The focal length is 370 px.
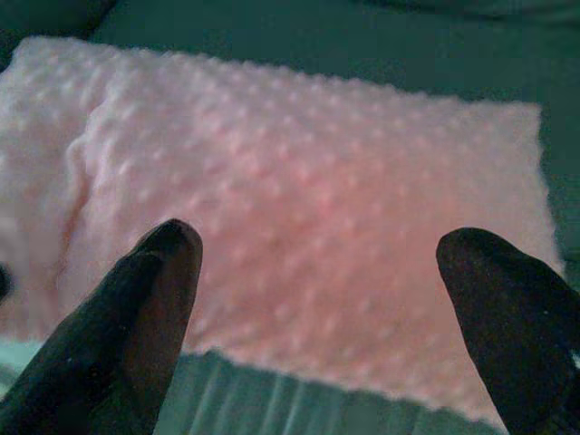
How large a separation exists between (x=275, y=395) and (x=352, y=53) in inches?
11.93

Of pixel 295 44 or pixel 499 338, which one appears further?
pixel 295 44

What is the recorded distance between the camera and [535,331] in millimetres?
66

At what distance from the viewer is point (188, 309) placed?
9.3 centimetres

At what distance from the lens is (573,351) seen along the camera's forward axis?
0.190 feet

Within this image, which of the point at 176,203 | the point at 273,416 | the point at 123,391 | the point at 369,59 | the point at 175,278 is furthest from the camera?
the point at 369,59

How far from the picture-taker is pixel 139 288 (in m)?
0.067

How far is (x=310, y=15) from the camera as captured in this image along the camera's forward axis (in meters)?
0.360

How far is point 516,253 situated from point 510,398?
0.030 metres

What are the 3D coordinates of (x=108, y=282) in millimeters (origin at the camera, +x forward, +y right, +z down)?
(69, -35, 13)

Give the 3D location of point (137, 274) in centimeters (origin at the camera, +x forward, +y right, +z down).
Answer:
(7.0, -2.9, 1.1)

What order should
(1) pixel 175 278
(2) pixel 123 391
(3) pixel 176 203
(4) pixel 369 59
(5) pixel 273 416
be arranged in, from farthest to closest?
1. (4) pixel 369 59
2. (5) pixel 273 416
3. (3) pixel 176 203
4. (1) pixel 175 278
5. (2) pixel 123 391

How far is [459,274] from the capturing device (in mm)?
92

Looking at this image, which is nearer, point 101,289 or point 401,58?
point 101,289

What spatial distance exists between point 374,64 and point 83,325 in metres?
0.344

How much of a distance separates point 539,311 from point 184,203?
124 mm

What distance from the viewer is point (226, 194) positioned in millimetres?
151

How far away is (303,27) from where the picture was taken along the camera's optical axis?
35.4cm

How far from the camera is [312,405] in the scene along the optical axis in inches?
9.72

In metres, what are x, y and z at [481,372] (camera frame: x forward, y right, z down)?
(0.082, 0.043, 0.036)

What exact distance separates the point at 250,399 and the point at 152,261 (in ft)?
0.702

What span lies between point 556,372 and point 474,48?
38.1 cm

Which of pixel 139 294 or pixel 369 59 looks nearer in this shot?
pixel 139 294
